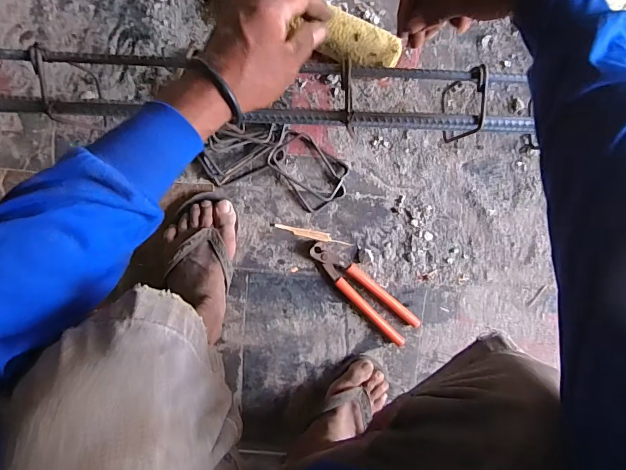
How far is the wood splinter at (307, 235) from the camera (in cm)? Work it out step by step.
Edges: (272, 224), (352, 244)
Real size parallel to the image plane: about 13.4 cm
Size in the image = sqrt((352 - 272)^2 + (244 - 224)^2) = 82 px
Focal length: about 400 px
Depth = focal length * real size / size in the image = 400 * 13.4 / 82 = 65.4 cm
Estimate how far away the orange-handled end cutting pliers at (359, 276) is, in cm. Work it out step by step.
Edges: (311, 246), (405, 341)
Real size parallel to the image plane: about 21.6 cm
Size in the image = sqrt((405 - 311)^2 + (341 - 246)^2) = 134 px
Depth = focal length * real size / size in the image = 400 * 21.6 / 134 = 64.5 cm
